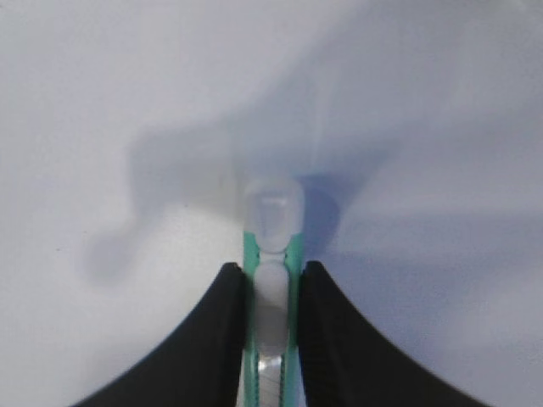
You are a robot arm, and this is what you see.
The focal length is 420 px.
I need to know if the knife at pixel (x=271, y=255) is closer than 7 cm to the camera. (Y/N)
N

How far into the scene is the spot at pixel (x=221, y=73), counting from the camera? Answer in centimeters. Number only.
12.4

Report the depth value at the spot at pixel (x=372, y=128). Answer in centimeters. Number only.
12.6

Please tell me the depth of the spot at pixel (x=479, y=285) as seen from the camera. Answer in centimeters. Number only.
14.0

Quick one: depth of the spot at pixel (x=405, y=132)? Answer in centimeters. Number only.
12.6

is the spot at pixel (x=25, y=368) closer than 35 cm to the camera
(Y/N)
Y

From the knife at pixel (x=271, y=255), how far is the spot at pixel (x=405, y=132)? Answer in centimeters. Number only.
5.5

